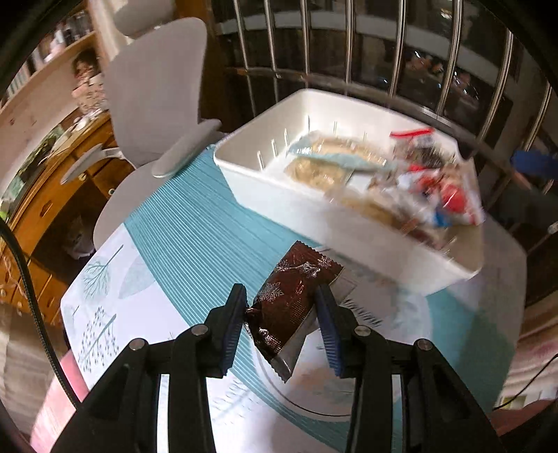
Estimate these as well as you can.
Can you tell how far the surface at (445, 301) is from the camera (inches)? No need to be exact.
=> 8 in
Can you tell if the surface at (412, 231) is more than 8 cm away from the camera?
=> yes
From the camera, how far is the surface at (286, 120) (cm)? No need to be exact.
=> 35 cm
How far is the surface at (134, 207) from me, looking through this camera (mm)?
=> 617 mm
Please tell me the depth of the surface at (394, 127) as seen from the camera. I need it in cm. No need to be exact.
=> 30 cm
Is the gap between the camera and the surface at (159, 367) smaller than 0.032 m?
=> no
